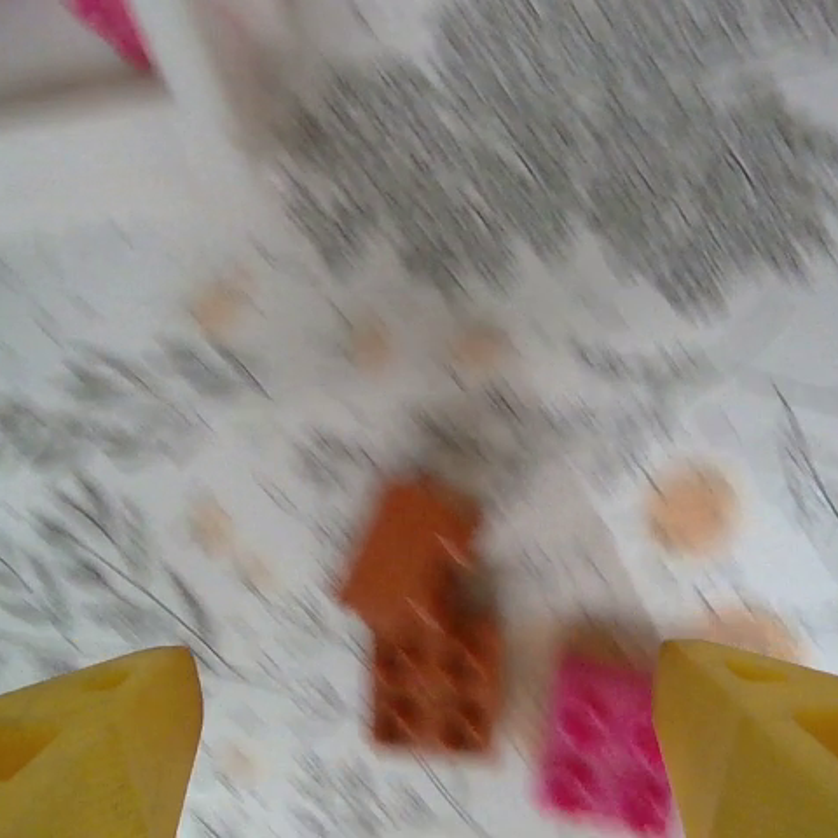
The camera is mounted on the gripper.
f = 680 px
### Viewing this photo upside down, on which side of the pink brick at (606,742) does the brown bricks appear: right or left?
right

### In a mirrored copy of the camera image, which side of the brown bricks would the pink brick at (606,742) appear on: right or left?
left

